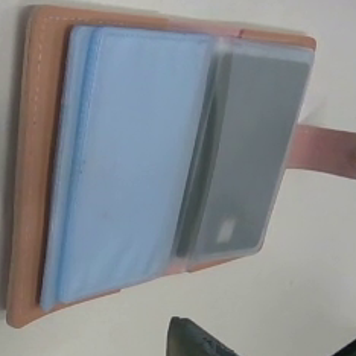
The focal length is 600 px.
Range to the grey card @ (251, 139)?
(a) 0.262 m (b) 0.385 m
a
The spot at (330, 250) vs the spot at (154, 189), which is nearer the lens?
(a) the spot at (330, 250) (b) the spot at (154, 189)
b
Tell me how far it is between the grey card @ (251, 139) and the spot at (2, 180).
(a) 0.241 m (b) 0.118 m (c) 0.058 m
b
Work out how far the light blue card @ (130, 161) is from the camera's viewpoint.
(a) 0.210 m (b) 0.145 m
a
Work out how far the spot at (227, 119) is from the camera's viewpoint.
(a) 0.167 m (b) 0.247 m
b
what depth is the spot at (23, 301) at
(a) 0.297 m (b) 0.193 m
b
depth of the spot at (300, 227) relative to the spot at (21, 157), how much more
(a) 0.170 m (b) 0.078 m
a
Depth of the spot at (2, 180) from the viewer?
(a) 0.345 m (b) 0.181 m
b
